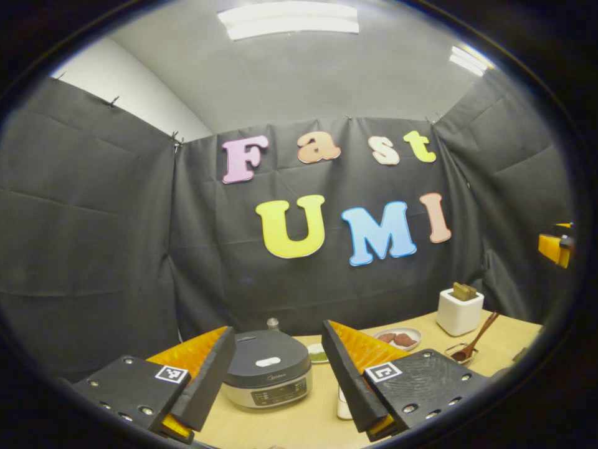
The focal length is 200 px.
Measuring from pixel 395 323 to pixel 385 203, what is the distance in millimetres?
684

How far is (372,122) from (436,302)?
1.328 metres

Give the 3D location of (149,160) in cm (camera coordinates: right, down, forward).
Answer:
(-88.3, -44.5, 88.5)

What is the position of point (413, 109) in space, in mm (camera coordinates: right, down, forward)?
(1819, -1970, 2187)

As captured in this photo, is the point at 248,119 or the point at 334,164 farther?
the point at 248,119

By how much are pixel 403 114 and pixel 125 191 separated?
11.495ft

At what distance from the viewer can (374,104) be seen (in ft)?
7.482

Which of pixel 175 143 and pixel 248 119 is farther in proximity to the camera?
pixel 248 119

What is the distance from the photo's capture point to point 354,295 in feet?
2.875

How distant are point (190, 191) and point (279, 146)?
624 millimetres

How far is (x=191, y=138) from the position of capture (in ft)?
7.413

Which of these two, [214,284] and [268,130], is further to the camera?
[268,130]

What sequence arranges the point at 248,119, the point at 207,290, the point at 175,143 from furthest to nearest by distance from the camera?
the point at 248,119 → the point at 175,143 → the point at 207,290

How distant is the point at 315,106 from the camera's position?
8.153 feet

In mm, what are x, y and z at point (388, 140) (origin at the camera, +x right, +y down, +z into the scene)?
(594, -613, 1093)

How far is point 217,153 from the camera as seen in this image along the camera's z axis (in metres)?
1.121

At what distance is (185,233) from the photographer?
3.157ft

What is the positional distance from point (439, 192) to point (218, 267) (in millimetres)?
1342

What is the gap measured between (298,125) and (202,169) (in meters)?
0.706

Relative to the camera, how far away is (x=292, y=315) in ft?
2.836

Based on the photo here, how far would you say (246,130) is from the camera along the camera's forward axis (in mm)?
1183

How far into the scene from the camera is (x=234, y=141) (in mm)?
1139

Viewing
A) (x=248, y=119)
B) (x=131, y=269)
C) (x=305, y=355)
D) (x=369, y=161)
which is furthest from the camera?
(x=248, y=119)
